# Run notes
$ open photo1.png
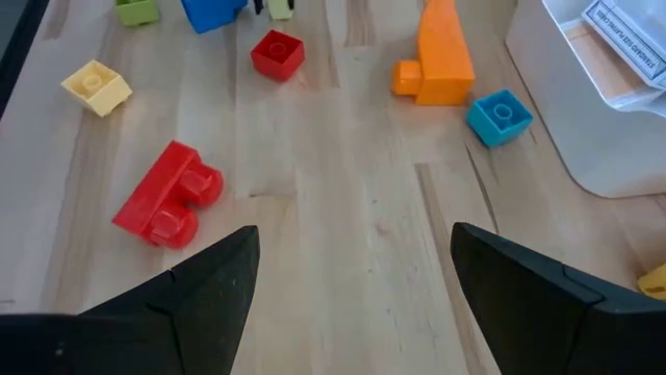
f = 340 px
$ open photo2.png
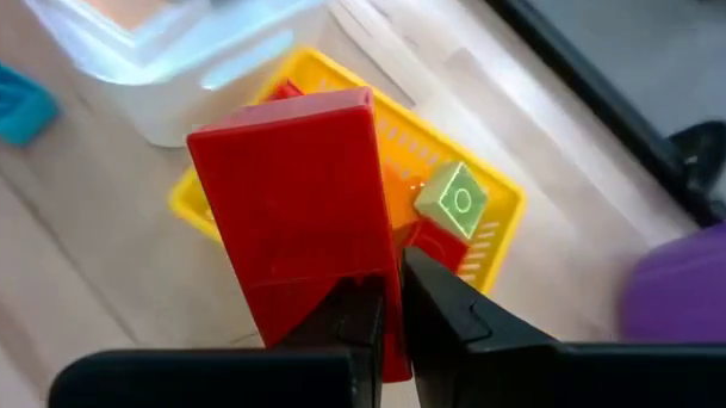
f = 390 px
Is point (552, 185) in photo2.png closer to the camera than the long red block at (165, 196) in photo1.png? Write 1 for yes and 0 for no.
0
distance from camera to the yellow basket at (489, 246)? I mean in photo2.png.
21.3 centimeters
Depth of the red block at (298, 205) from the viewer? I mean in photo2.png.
7.5 centimeters
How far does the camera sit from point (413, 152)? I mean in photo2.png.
23.2 centimeters
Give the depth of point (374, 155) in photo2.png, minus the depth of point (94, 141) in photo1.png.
-18.9 centimeters
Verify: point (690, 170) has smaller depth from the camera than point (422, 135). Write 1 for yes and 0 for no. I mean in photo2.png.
0
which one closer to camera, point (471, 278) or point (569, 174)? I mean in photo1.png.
point (471, 278)
